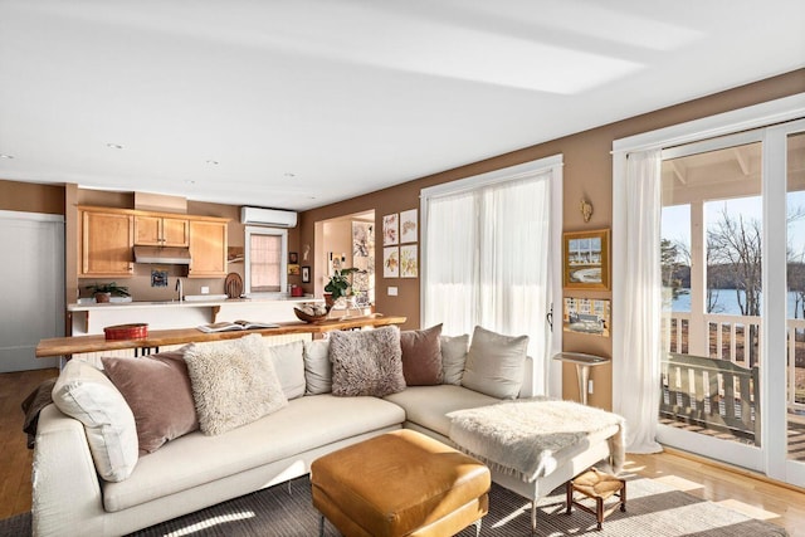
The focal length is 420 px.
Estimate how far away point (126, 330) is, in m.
3.051
